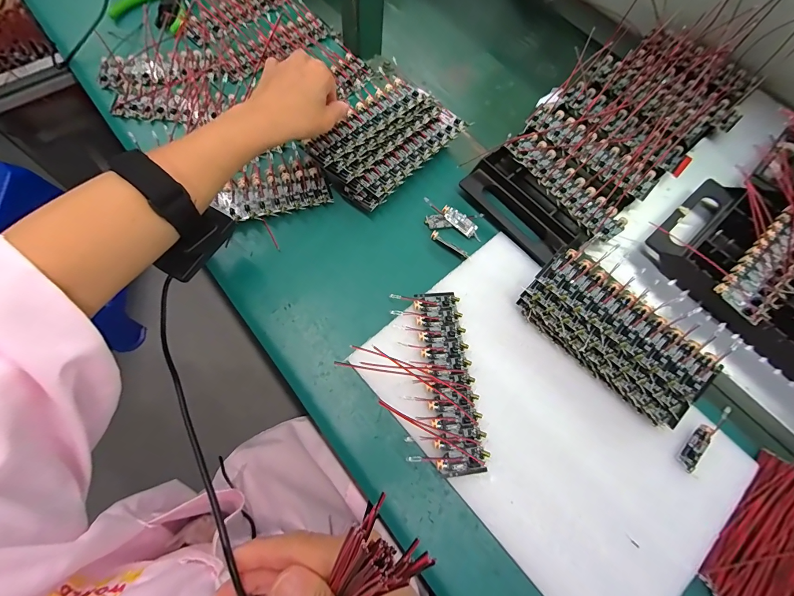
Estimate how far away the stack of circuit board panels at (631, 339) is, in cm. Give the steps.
Edge pixels: (537, 274), (696, 399)
Actual span ≈ 18.8 cm
Span in the image = √((696 - 537)² + (399 - 274)²) = 202 px
Focal length ≈ 350 px
Distance = focal length · actual span / span in the image = 350 · 18.8 / 202 = 32.6 cm
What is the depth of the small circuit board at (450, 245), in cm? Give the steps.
Edge pixels: (431, 232), (467, 259)
Actual span ≈ 4.9 cm
Span in the image = √((467 - 431)² + (259 - 232)²) = 45 px
Distance = focal length · actual span / span in the image = 350 · 4.9 / 45 = 38.1 cm
